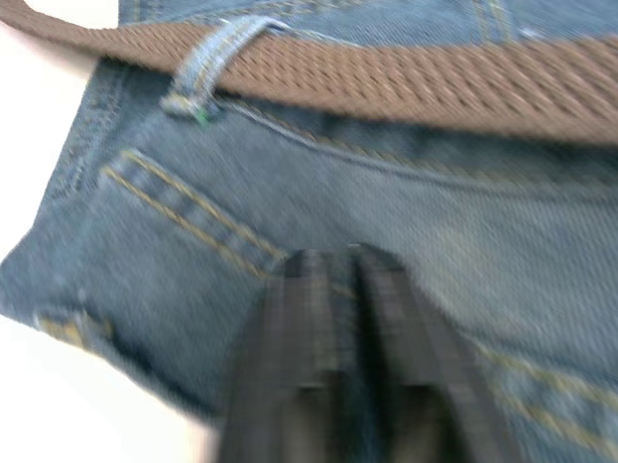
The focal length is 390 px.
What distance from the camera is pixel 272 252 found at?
9.9 cm

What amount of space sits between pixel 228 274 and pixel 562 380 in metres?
0.076

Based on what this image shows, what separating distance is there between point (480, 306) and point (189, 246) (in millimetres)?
72

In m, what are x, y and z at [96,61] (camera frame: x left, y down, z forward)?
(0.084, -0.067, 0.151)

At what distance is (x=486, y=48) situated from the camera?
0.094 m

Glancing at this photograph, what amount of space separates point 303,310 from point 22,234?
98 mm

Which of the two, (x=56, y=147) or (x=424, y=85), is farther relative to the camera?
(x=56, y=147)

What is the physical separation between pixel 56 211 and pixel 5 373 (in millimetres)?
47

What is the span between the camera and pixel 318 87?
0.106 metres

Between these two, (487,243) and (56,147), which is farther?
(56,147)

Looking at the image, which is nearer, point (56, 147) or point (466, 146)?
point (466, 146)

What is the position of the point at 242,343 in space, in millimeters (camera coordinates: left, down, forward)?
(11, 19, 65)

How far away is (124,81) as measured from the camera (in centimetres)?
14.3

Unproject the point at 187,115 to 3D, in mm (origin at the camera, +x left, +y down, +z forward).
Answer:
(37, -35, 117)

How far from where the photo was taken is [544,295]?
0.273ft

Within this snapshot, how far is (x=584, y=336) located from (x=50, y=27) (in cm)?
20.7

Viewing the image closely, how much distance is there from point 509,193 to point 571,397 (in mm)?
45

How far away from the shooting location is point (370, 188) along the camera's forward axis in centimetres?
10.0

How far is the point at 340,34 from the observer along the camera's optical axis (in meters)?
0.135

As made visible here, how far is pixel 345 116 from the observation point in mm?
104

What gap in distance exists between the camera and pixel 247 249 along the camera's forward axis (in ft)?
0.326
